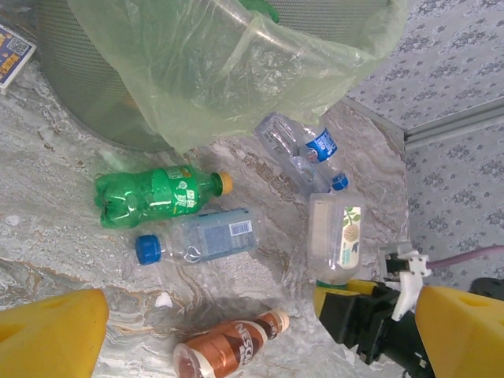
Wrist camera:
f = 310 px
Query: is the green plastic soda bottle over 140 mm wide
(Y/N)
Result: N
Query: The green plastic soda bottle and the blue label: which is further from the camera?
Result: The blue label
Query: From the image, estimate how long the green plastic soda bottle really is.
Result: 161 mm
